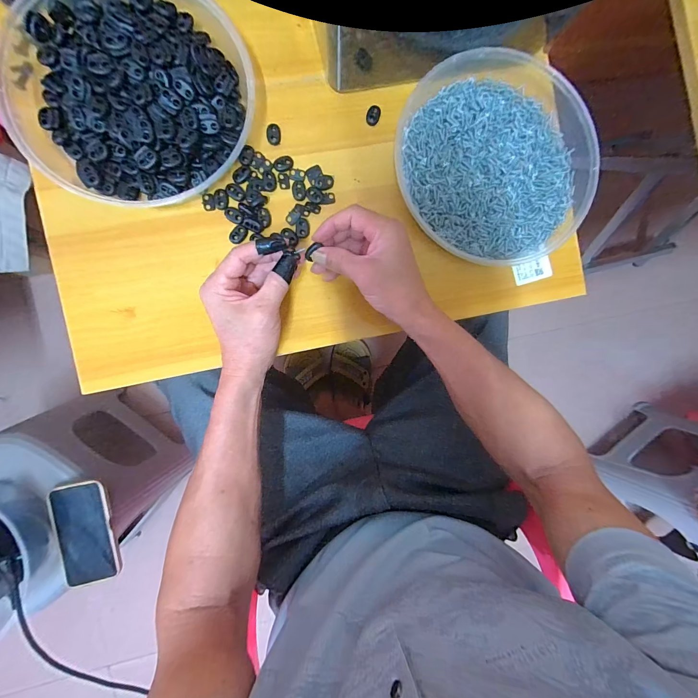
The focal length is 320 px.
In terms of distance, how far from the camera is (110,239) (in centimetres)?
34.3

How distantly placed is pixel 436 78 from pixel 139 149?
317 mm

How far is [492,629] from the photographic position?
9.34 inches

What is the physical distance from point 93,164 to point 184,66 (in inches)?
5.30

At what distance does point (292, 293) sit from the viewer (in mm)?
369

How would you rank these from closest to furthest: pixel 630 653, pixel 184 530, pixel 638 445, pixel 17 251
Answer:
pixel 630 653 < pixel 184 530 < pixel 17 251 < pixel 638 445

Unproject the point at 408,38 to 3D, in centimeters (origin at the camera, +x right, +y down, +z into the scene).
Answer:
(5.9, -30.8, 32.1)

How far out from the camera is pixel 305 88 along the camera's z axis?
1.202ft

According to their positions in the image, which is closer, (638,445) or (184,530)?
(184,530)

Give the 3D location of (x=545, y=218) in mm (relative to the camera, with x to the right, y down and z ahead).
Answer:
(227, -151, 374)

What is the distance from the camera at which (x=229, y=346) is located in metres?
0.302

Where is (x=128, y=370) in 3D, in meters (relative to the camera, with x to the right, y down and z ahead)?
(-0.243, 0.024, 0.356)

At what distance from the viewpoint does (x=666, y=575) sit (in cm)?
22.5

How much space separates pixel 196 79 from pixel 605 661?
22.40 inches

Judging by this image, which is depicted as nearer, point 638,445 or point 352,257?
point 352,257

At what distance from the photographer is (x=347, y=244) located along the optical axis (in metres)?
0.340

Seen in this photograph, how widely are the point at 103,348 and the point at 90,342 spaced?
1.3cm

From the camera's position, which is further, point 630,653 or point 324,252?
point 324,252

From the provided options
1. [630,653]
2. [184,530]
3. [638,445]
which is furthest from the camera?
[638,445]

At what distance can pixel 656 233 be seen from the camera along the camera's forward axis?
2.977ft

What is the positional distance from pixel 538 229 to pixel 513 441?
0.789ft

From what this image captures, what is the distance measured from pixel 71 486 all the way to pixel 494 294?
0.712 metres

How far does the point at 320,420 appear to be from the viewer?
0.480 metres
